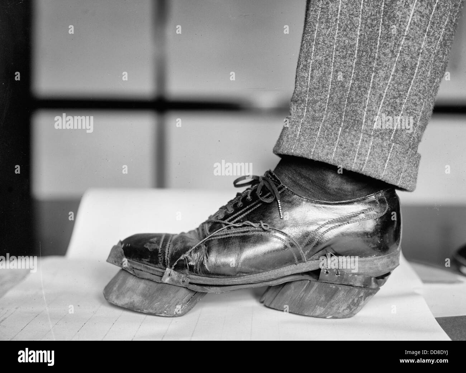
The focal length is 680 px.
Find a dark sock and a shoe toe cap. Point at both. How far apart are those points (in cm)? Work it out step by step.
Dark sock: at (324, 180), depth ≈ 70.5 cm
Shoe toe cap: at (147, 248), depth ≈ 69.3 cm
Difference in the image plane ≈ 19.4 cm
Depth difference = 70.5 - 69.3 = 1.2 cm
Straight-line distance = √(difference in the image plane² + depth difference²) = √(19.4² + 1.2²) = 19.4 cm
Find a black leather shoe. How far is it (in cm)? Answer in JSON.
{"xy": [270, 253], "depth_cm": 68.9}
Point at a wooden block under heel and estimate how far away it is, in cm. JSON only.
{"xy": [322, 296], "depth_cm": 69.6}
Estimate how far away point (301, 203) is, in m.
0.701
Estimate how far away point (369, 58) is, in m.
0.668
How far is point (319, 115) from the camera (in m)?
0.697
